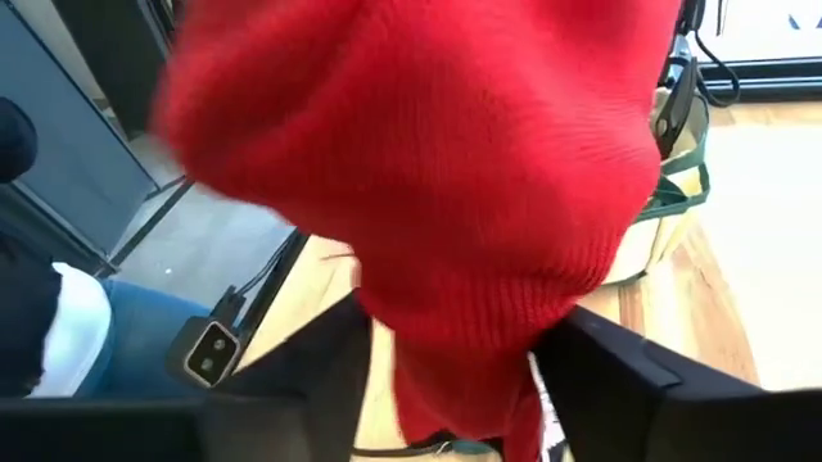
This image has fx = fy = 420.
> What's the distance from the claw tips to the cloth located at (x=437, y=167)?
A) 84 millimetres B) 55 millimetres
B)
